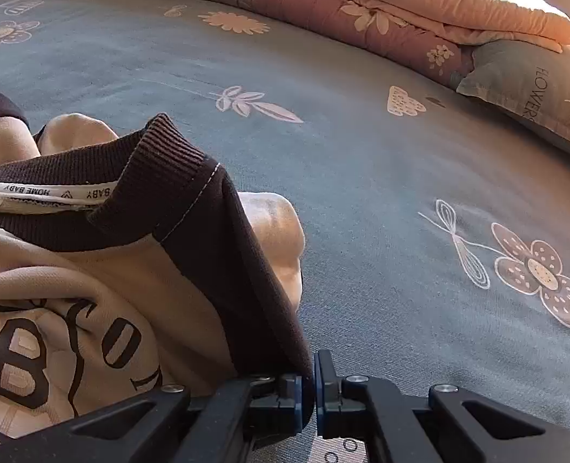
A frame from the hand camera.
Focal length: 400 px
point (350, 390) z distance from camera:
98 mm.
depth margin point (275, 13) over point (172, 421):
770 mm.
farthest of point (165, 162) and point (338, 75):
Point (338, 75).
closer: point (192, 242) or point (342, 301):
Point (192, 242).
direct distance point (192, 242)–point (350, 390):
62 mm.
